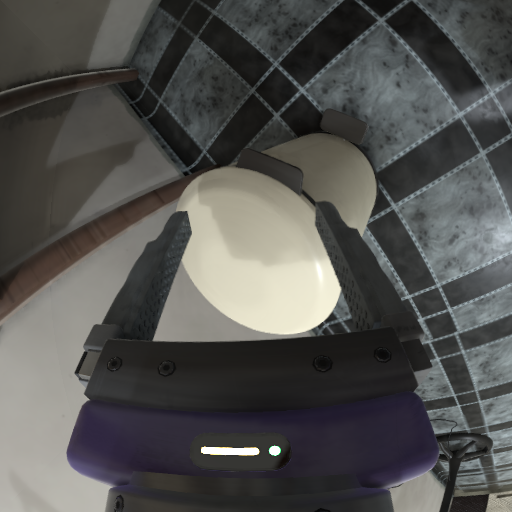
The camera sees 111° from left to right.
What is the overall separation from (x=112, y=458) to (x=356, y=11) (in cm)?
64.8

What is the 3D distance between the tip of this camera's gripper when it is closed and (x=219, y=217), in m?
0.13

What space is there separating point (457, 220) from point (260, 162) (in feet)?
1.59

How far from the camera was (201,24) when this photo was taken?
49.4 centimetres

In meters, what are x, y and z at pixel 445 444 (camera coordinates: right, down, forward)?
(0.949, 0.944, 0.833)

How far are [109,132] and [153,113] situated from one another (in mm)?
177

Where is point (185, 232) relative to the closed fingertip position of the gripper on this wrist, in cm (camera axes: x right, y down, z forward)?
(-4.0, 1.0, -1.0)

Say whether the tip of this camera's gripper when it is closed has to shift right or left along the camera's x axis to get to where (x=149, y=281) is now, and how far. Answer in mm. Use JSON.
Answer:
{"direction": "left", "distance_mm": 42}

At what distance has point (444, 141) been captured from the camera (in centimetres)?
39.7

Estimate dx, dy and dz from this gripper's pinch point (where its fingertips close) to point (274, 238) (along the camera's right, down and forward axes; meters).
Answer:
(0.021, 0.007, 0.098)

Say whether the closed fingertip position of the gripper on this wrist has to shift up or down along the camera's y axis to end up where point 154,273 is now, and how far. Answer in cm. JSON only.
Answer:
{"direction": "down", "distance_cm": 3.2}

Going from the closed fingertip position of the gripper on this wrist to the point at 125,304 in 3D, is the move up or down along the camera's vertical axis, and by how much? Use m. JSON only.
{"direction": "down", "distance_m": 0.043}

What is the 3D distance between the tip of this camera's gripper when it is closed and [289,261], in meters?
0.11

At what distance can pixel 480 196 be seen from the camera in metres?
0.40

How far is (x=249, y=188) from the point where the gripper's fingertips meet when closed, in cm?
10.3

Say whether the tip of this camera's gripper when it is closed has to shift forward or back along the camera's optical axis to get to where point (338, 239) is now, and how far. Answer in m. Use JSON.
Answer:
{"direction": "back", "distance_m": 0.046}

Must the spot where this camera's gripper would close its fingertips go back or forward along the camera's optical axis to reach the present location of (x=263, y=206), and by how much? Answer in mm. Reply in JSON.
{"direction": "forward", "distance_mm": 91}

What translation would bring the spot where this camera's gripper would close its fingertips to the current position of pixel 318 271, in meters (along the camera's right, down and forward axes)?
(0.067, 0.041, 0.099)

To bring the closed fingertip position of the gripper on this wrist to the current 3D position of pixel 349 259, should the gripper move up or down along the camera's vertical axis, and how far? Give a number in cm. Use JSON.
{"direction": "down", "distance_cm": 2.6}

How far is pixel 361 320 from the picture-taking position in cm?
8.8
